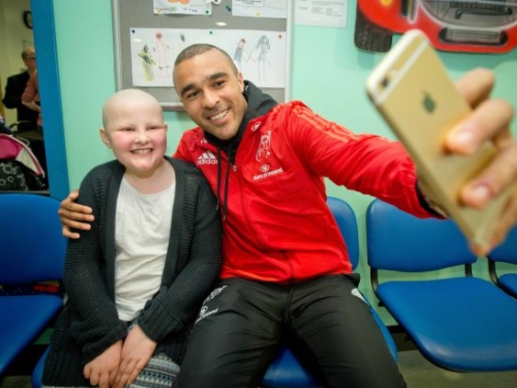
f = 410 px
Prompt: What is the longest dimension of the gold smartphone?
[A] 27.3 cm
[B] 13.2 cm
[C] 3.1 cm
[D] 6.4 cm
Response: B

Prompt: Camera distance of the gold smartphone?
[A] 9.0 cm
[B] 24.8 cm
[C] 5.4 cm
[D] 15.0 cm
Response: B

